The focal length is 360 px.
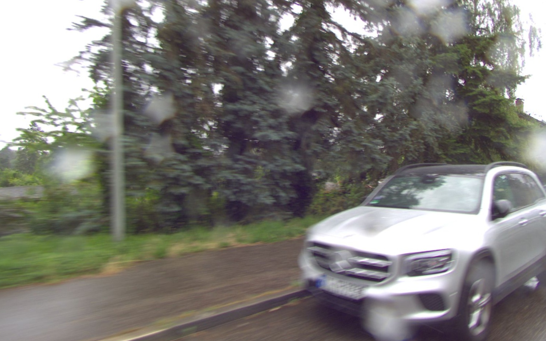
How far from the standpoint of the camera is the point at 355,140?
920cm

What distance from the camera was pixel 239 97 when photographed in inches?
349

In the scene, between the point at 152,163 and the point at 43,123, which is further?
the point at 43,123

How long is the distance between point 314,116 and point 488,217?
24.2 ft

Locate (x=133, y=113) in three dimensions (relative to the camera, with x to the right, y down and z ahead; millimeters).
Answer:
(-2730, -1083, 7167)

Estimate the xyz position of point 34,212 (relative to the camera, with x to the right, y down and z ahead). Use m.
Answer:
(-5.50, 0.93, 8.42)

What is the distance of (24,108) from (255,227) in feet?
40.4

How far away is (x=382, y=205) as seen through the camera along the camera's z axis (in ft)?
14.4

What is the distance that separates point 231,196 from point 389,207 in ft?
14.2

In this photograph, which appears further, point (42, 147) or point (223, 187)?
point (42, 147)

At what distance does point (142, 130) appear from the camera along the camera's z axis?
24.2ft

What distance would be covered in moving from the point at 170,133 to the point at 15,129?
31.7 ft

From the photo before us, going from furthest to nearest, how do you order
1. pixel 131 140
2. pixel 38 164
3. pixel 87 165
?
pixel 38 164 → pixel 87 165 → pixel 131 140

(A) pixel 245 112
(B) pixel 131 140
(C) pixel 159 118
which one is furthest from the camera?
(A) pixel 245 112

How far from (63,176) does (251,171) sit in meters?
6.67

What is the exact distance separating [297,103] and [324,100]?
94cm

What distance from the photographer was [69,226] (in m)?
8.59

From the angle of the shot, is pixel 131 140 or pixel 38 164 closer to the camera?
pixel 131 140

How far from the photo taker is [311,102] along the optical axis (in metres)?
10.2

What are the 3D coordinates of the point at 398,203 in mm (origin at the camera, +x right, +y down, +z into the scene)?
(1481, 379, 4240)

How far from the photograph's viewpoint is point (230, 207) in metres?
9.58

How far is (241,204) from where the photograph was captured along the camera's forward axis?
9153 mm

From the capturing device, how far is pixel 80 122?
7.05 meters
